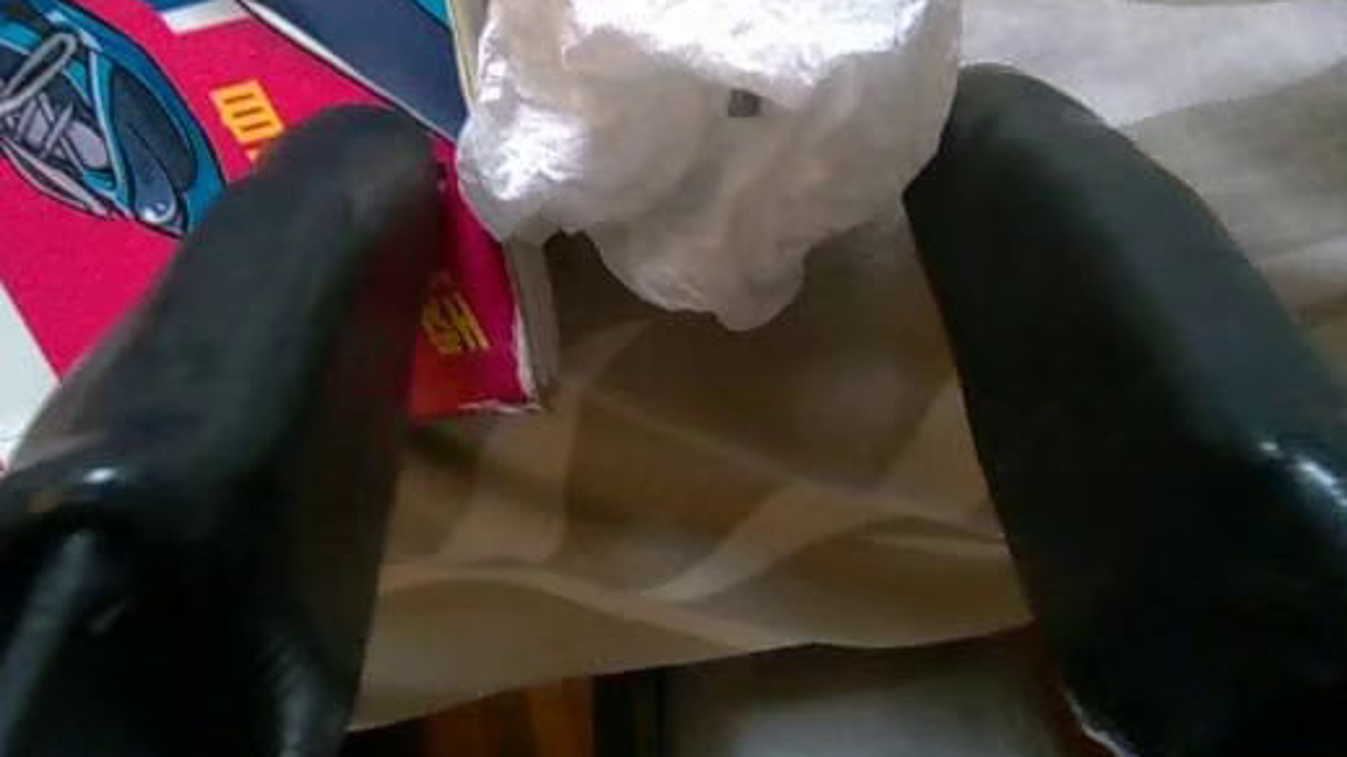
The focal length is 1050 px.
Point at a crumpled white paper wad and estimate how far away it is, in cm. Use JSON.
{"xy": [708, 1], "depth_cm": 7.5}
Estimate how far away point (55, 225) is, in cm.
11.3
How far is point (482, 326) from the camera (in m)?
0.107
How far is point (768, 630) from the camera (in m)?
0.135
